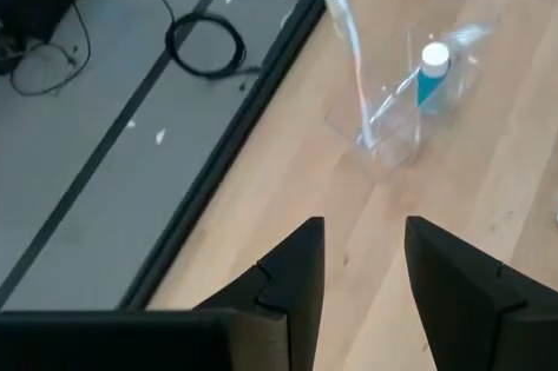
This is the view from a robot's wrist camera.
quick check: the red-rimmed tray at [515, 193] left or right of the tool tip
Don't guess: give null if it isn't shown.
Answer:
null
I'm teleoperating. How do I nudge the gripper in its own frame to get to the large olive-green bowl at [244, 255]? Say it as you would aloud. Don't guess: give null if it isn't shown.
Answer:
null
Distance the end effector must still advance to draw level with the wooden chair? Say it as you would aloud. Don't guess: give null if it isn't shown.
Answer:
null
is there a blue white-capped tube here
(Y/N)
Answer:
Y.
